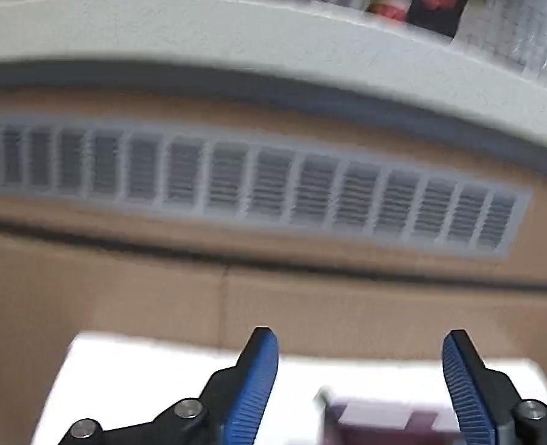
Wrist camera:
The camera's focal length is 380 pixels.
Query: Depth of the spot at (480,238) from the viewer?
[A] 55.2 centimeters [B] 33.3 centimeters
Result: B
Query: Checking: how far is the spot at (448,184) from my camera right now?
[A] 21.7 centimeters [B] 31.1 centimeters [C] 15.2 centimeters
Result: B
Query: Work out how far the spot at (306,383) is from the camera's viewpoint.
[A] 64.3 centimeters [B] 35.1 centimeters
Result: B
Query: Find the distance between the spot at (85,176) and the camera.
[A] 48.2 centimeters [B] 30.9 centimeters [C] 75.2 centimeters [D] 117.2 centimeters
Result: B
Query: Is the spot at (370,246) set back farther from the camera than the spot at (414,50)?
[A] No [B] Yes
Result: B
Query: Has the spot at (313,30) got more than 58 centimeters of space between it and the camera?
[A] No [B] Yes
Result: A
